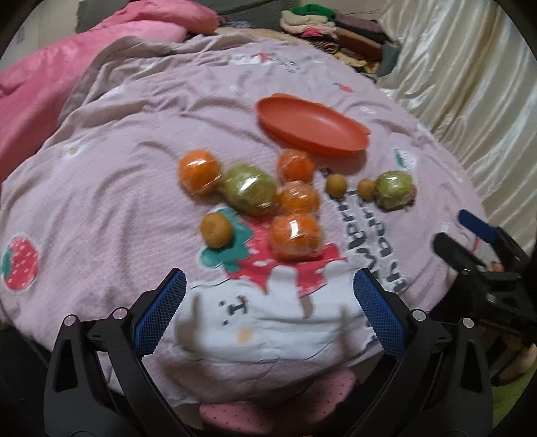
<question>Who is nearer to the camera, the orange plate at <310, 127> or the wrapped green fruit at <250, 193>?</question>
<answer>That would be the wrapped green fruit.</answer>
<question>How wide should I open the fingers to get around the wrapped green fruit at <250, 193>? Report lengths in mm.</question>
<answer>50mm</answer>
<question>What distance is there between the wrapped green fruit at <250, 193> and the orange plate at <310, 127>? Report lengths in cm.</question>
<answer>Straight line: 16.7cm.</answer>
